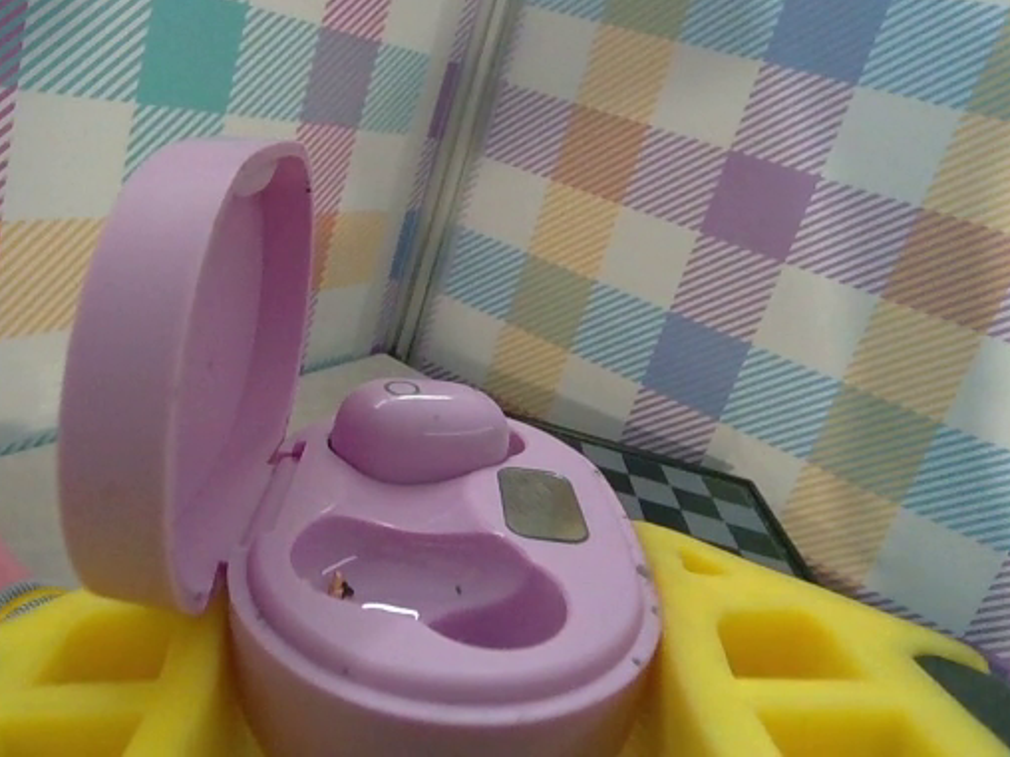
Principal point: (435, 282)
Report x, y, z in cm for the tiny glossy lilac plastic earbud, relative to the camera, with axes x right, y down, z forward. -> -0.3, 1.6, 8.5
